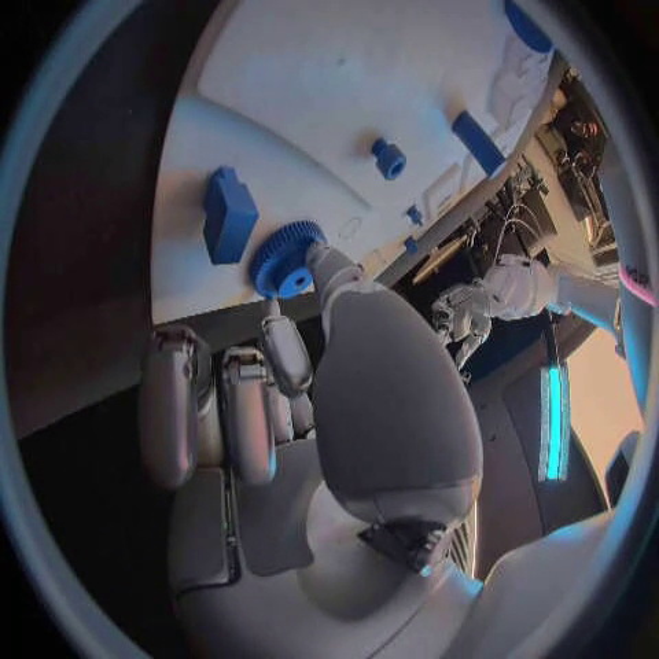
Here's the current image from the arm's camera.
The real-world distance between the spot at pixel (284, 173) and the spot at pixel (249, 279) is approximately 7.4 cm.
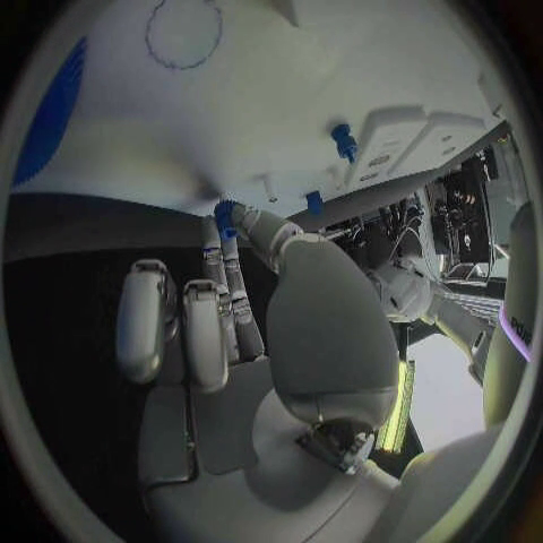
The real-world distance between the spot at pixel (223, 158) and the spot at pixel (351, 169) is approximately 13.2 cm.
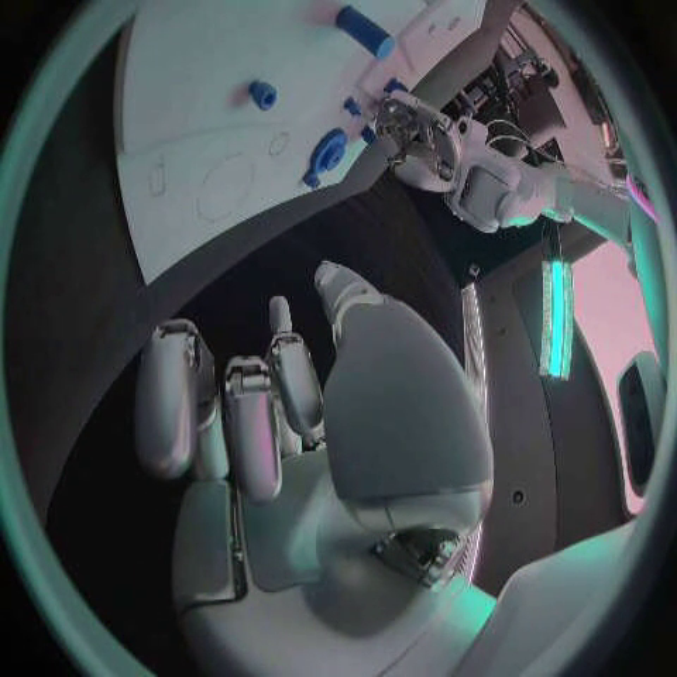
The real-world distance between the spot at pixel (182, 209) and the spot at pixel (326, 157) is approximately 19.1 cm.
